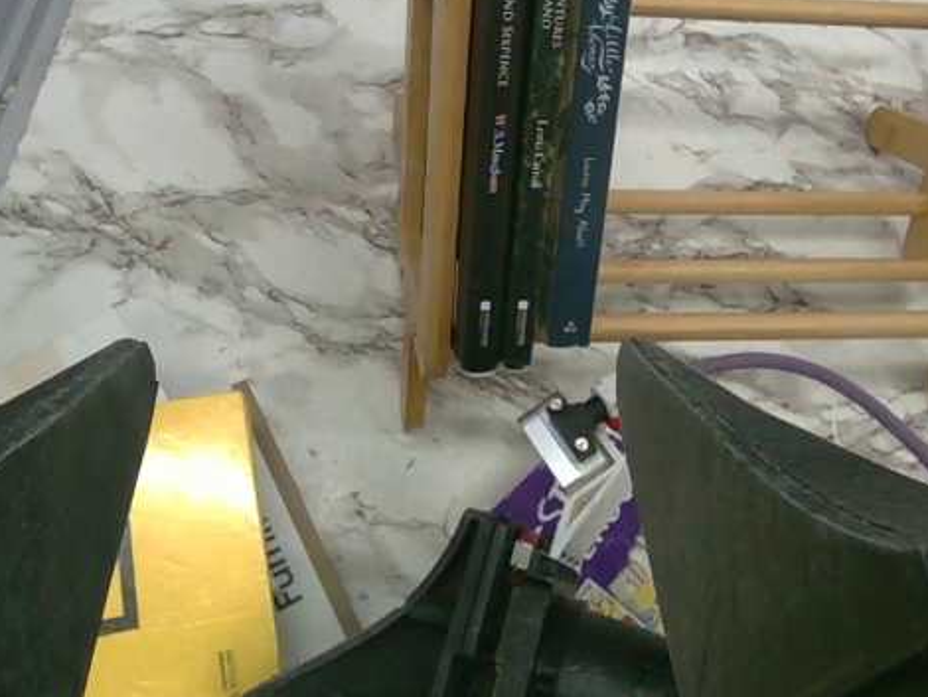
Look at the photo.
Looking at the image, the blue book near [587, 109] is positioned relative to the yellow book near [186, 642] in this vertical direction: up.
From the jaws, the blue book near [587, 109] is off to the right as seen in the photo.
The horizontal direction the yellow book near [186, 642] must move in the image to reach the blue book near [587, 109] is right.
